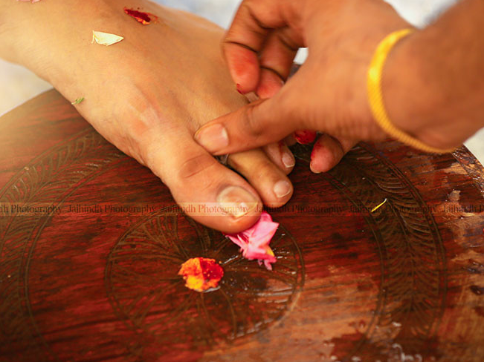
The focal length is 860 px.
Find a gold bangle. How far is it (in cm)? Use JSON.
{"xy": [377, 93], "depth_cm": 38.4}
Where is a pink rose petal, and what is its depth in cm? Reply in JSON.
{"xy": [257, 240], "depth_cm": 44.4}
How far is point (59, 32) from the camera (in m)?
0.529
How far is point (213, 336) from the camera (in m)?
0.414
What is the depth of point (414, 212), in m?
0.459
